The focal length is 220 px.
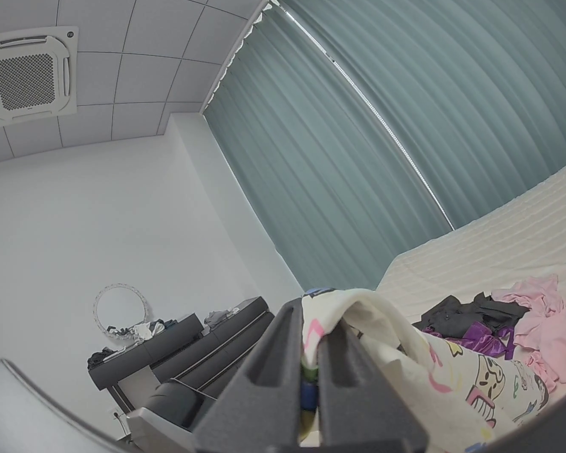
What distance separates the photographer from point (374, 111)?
132.3 centimetres

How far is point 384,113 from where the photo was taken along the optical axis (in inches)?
50.87

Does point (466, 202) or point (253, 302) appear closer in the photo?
point (466, 202)

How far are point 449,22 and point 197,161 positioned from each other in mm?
2632

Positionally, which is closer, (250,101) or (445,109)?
(445,109)

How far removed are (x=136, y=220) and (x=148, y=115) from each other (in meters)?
1.238

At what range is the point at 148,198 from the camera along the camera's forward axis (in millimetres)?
2266

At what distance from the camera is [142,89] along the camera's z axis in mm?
1807

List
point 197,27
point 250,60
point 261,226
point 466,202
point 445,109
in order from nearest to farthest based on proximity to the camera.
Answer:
point 445,109, point 466,202, point 197,27, point 250,60, point 261,226

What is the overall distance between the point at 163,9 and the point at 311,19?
49.53 inches

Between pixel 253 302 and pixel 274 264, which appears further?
pixel 274 264

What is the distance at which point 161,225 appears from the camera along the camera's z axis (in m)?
2.252

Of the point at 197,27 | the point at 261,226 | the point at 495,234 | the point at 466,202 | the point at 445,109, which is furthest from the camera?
the point at 261,226

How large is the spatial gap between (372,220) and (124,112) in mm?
2761

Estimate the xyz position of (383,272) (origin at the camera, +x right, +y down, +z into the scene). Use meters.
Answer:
(0.848, 0.417, 1.774)

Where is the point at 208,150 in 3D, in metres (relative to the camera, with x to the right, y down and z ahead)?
(-0.923, -0.896, 2.506)

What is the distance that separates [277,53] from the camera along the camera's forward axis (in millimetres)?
1633

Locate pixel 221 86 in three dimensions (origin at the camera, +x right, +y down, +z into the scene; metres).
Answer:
(-0.778, -1.641, 2.274)

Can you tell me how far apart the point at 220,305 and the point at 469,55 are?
2.960m

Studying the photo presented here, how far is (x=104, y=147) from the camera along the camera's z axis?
210.6cm

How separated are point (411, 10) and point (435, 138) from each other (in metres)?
0.905

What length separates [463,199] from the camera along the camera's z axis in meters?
1.159

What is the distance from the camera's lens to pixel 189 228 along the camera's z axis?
242.9 cm
